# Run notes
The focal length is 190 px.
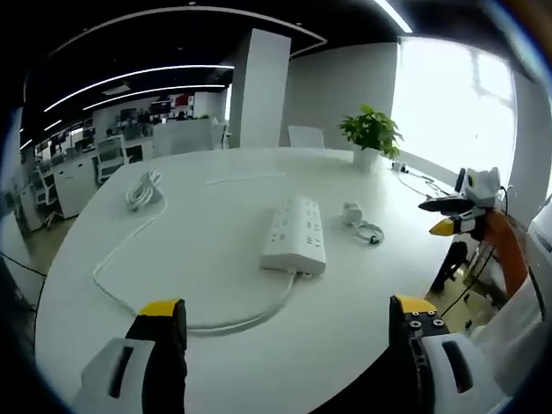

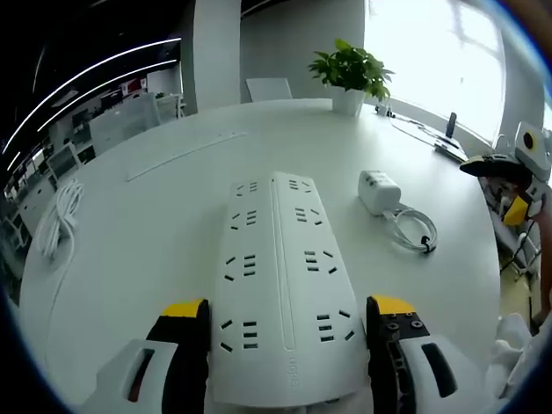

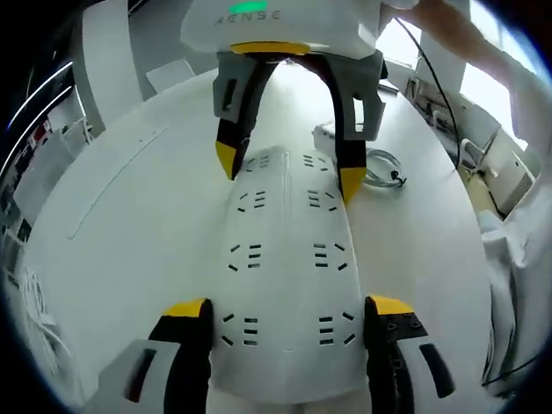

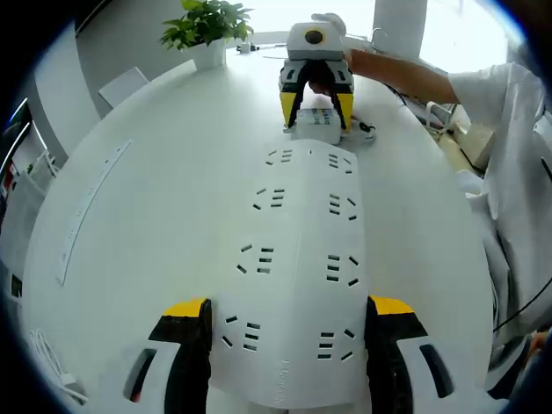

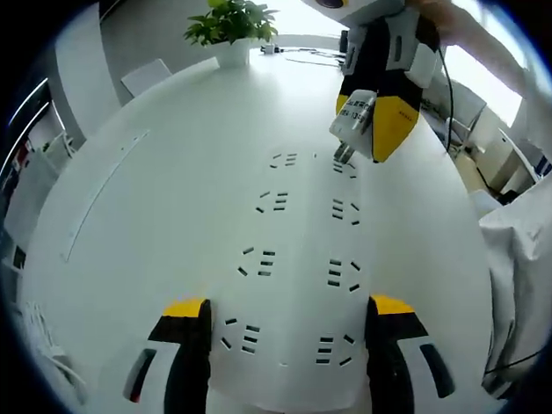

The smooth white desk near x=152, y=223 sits 6.4 inches from the camera.
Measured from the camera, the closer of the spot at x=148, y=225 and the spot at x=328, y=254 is the spot at x=328, y=254.
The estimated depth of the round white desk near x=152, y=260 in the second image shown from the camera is 5.8 inches.
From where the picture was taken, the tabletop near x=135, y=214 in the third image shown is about 6.9 inches away.
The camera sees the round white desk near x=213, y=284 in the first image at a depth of 8.7 inches.
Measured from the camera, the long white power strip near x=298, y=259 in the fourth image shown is 4.0 inches away.
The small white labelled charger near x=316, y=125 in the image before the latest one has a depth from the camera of 7.0 inches.
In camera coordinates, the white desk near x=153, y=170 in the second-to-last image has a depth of 8.2 inches.
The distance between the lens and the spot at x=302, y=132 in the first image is 60.8 inches.
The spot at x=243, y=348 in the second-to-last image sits 2.9 inches from the camera.
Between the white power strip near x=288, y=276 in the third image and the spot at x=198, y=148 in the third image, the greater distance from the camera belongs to the spot at x=198, y=148 in the third image.
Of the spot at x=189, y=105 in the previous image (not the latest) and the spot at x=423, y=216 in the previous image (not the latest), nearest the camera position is the spot at x=423, y=216 in the previous image (not the latest).
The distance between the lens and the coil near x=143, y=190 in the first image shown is 15.3 inches.
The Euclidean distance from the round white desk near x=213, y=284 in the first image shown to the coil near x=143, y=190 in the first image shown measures 13.4 inches.
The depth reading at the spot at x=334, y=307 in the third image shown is 3.3 inches.
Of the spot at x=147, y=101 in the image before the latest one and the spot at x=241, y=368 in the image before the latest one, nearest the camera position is the spot at x=241, y=368 in the image before the latest one.
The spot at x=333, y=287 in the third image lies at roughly 3.6 inches from the camera.
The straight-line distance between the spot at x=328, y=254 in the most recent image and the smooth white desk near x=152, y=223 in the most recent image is 6.7 inches.
